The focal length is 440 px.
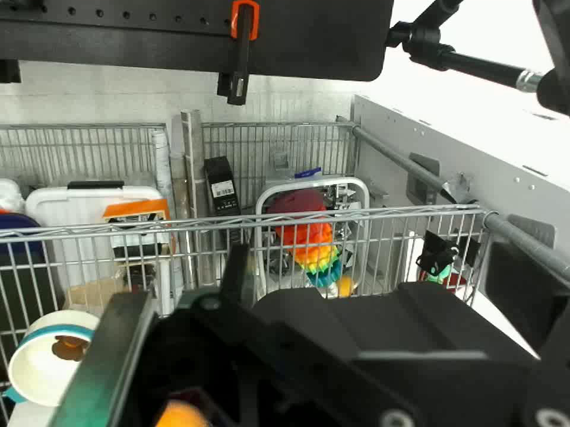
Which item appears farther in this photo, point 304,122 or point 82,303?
point 304,122

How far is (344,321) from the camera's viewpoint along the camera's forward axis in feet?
1.962

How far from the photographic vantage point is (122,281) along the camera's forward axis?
3.390 ft

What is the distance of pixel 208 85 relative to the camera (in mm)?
1136

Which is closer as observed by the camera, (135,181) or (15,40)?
(15,40)

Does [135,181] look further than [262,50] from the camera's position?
Yes

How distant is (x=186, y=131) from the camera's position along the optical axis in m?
1.073

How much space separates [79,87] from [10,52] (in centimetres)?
54.3

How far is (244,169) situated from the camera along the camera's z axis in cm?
122.0

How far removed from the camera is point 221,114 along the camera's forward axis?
117.2 cm

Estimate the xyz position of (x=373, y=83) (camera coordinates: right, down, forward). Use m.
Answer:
(0.248, -0.363, 1.213)

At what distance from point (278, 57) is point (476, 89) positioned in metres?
0.848

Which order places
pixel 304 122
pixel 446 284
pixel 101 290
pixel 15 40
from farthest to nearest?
pixel 304 122 > pixel 101 290 > pixel 446 284 > pixel 15 40

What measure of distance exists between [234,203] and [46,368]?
575 millimetres

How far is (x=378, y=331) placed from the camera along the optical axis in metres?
0.587

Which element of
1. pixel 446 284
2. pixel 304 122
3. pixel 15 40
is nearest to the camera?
pixel 15 40

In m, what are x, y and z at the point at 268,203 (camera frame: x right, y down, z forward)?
(-0.043, -0.027, 1.112)

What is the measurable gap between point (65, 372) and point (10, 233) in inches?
8.21

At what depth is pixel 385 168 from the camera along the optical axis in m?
1.057

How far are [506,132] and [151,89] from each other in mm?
968

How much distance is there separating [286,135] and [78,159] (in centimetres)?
54.7

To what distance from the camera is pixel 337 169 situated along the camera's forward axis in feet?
4.207

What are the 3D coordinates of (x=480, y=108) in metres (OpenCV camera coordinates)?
(0.572, -0.307, 1.262)
